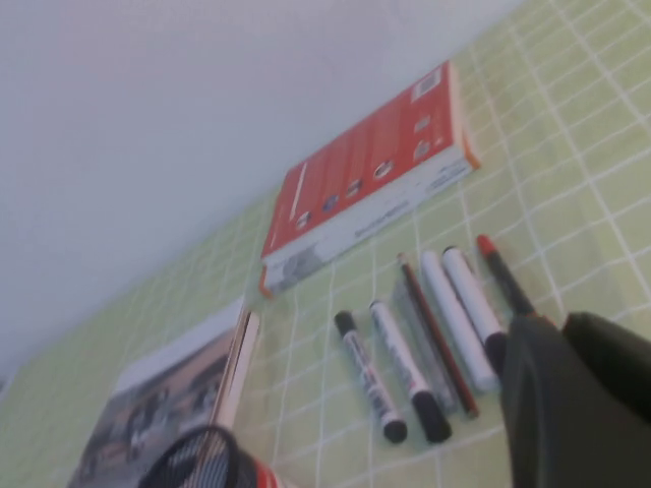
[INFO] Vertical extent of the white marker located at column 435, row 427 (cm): 1.6
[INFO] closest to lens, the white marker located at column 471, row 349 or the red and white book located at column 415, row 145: white marker
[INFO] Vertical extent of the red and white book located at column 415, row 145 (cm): 3.2
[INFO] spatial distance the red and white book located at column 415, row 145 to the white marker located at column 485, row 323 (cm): 23.6
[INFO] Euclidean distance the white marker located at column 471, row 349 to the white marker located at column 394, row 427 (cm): 6.9
